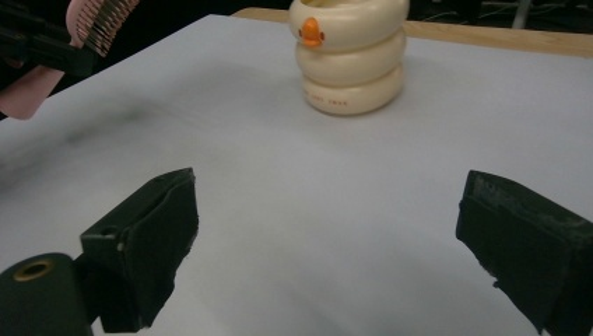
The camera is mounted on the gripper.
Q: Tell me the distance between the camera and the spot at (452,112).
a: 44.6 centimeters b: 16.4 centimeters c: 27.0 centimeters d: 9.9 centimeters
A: c
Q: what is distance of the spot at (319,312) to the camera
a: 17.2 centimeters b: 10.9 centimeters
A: a
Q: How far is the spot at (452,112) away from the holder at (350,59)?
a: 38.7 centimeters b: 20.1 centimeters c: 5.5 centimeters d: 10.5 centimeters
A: d
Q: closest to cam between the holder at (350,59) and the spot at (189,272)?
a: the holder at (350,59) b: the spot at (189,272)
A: b
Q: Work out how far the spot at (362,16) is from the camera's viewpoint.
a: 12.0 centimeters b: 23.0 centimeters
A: b
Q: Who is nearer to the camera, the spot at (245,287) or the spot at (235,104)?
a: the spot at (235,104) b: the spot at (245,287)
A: b
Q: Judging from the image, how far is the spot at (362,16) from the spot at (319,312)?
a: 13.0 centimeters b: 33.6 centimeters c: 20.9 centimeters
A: c
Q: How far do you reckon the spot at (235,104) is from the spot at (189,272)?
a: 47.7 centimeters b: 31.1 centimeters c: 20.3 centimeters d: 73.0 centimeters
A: c
